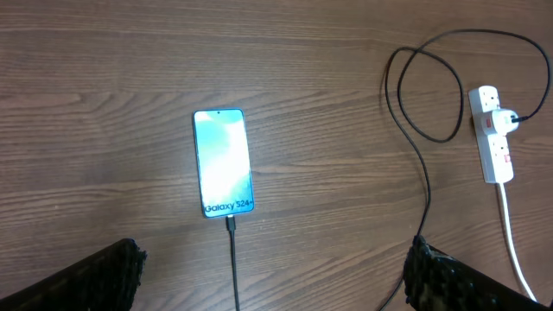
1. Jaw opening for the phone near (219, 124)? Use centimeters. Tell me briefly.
7 centimeters
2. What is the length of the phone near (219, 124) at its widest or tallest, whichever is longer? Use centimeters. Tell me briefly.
Maybe 16 centimeters.
